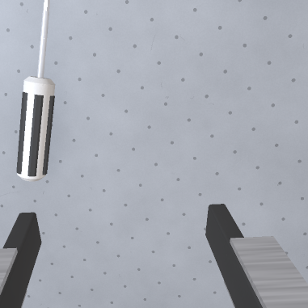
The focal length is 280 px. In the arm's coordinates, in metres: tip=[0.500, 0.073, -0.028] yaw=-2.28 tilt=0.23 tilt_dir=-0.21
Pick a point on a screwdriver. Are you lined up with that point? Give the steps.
Screwdriver: at (36, 114)
Going straight down, the gripper lands at: (129, 191)
Error right in the image ~ -0.055 m
Error up in the image ~ 0.060 m
Image right, in the arm's axes = (cos(yaw), sin(yaw)) = (cos(-2.28), sin(-2.28)) = (-0.651, -0.759)
Image up, in the arm's axes = (-sin(yaw), cos(yaw)) = (0.759, -0.651)
Move = error right * image right + error up * image up = -0.055 * (-0.651, -0.759) + 0.060 * (0.759, -0.651) = (0.081, 0.003) m
Target = tip + move = (0.500, 0.073) + (0.081, 0.003) = (0.581, 0.076) m
Length of the move = sqrt(0.081**2 + 0.003**2) = 0.081 m
Lined up (within 0.02 m)? 0.081 >= 0.02, so no
